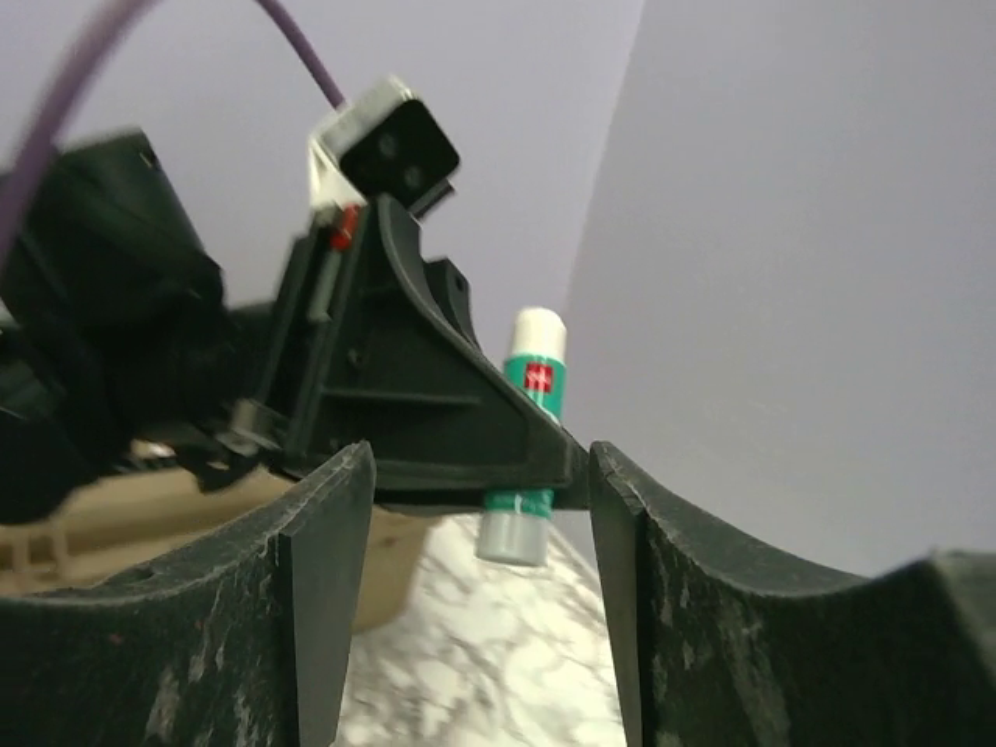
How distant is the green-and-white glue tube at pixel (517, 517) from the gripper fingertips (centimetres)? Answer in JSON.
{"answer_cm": 2.8}
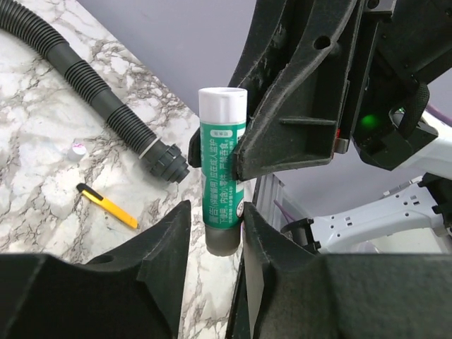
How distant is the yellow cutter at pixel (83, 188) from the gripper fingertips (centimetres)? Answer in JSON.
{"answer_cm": 31.6}
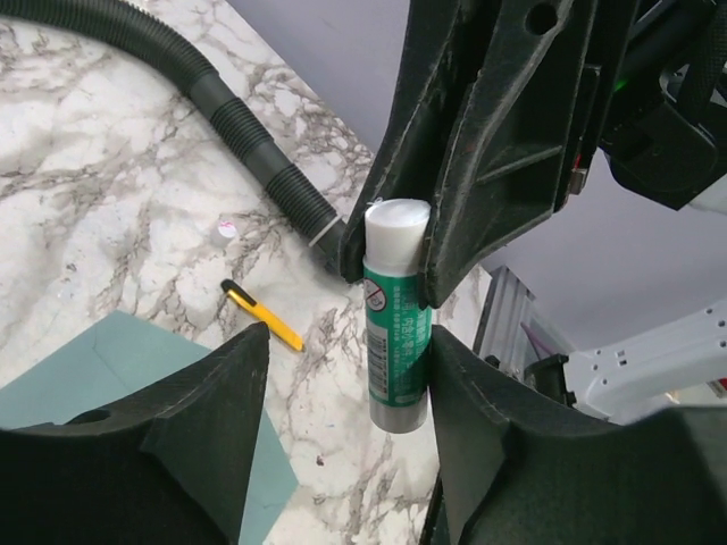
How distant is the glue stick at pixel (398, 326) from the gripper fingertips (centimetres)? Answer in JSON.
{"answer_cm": 3.1}
